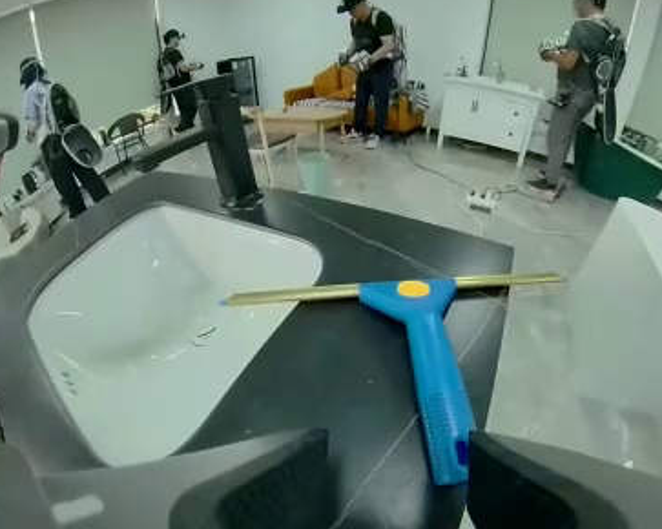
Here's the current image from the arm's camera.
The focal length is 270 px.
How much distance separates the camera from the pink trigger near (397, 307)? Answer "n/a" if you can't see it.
n/a
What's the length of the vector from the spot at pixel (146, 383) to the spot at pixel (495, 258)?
38.1 cm.
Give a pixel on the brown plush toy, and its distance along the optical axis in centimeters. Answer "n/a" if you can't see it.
n/a
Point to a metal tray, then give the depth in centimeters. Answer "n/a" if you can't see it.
n/a
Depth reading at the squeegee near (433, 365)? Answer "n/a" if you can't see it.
16.5 cm.
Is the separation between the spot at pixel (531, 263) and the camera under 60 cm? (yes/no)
No.
